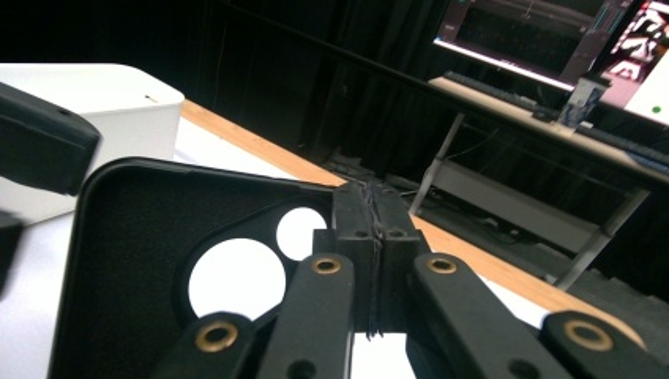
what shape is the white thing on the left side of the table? it's boxy, with rounded corners.
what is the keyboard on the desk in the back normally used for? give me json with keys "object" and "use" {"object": "keyboard", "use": "typing on a computer"}
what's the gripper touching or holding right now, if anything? it looks like its jaws are closed on the edge of a black case-like thing with round holes in it.
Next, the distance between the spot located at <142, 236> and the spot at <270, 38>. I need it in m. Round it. 1.5 m.
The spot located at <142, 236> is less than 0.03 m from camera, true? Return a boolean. False
